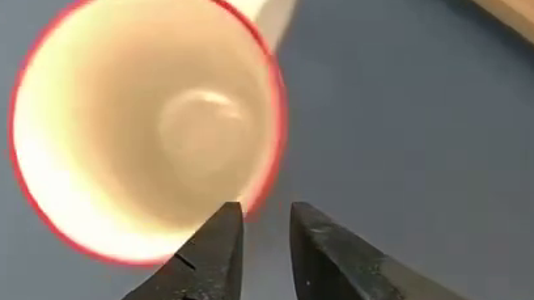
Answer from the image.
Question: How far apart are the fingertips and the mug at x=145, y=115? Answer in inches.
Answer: 3.5

